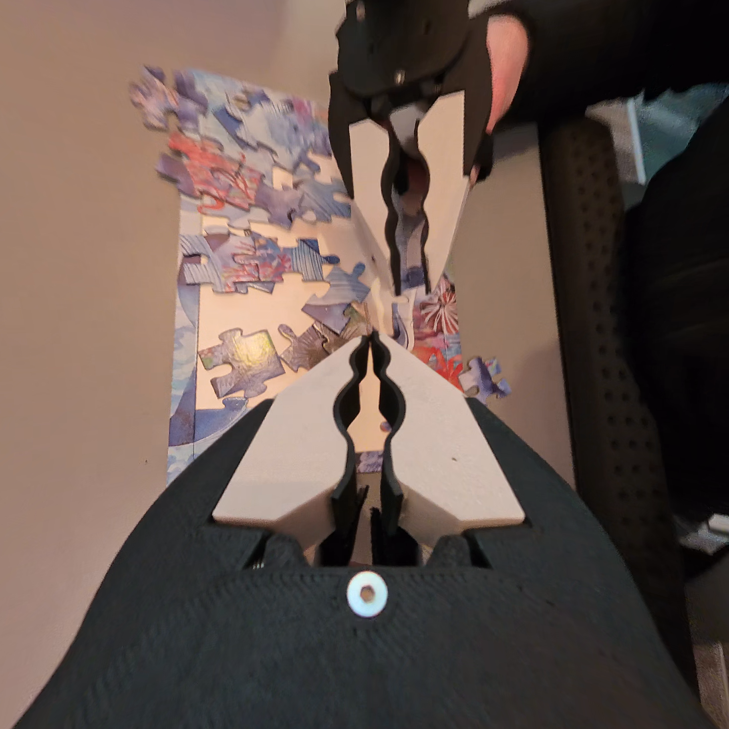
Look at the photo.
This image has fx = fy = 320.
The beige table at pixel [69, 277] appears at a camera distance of 200 millimeters.
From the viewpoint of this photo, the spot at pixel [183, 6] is 255 millimeters away.
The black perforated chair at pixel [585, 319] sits 304 millimeters from the camera.
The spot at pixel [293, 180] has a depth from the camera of 258 millimeters.
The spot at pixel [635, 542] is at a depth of 270 millimeters.
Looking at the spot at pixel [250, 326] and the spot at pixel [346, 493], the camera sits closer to the spot at pixel [346, 493].
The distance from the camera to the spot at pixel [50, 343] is 191 millimeters.
